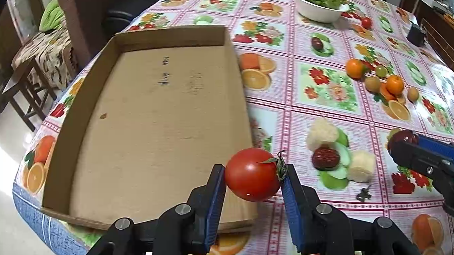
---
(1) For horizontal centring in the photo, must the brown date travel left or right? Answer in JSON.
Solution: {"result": "left"}
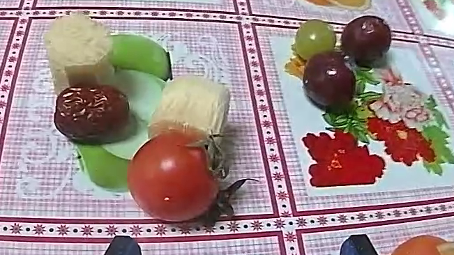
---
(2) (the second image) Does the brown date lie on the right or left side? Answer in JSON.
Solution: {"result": "left"}
